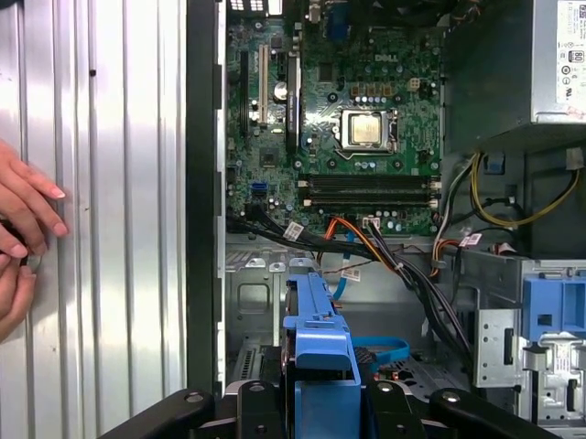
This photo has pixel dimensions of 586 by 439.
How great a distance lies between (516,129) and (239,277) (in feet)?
1.034

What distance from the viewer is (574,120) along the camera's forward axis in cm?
27.7

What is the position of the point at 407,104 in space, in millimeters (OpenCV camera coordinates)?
(134, -139, 417)

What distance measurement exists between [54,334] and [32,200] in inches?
6.32

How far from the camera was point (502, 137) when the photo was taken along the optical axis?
0.334 metres

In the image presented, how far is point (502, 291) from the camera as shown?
301mm

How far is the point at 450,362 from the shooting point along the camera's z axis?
0.399 m

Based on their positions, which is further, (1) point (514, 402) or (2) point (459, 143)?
(2) point (459, 143)

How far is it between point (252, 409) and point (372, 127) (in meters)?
0.369

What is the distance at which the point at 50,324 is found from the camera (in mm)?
428

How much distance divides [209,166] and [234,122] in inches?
6.81

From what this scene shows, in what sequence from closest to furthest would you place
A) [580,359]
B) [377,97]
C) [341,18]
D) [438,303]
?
[580,359] < [438,303] < [341,18] < [377,97]

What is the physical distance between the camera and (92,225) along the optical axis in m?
0.428

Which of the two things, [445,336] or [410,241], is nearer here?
[445,336]

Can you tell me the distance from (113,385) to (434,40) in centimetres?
55.6

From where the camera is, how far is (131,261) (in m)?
0.430

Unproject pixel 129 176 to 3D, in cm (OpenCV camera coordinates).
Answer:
(-19.2, -5.7, 42.9)

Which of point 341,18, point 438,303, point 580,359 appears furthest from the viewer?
point 341,18

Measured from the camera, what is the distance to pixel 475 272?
33.9 centimetres

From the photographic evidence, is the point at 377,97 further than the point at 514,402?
Yes

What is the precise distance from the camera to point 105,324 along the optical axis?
431mm

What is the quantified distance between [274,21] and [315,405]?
413 millimetres

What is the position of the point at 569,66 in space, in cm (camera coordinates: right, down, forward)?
(21.4, -12.2, 27.6)
